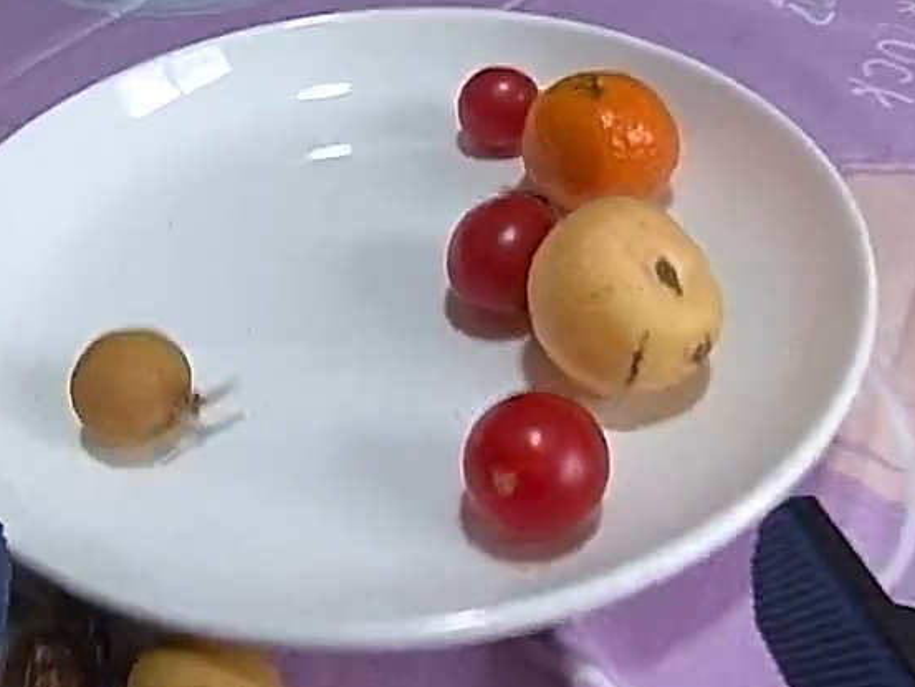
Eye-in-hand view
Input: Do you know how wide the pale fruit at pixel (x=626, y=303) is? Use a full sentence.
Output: For the pale fruit at pixel (x=626, y=303), the width is 4.7 cm.
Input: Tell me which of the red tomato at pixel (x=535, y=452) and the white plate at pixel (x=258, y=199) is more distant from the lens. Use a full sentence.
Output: Given the red tomato at pixel (x=535, y=452) and the white plate at pixel (x=258, y=199), the farther one from the lens is the white plate.
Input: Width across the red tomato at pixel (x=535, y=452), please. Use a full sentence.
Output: The width across the red tomato at pixel (x=535, y=452) works out to 3.0 cm.
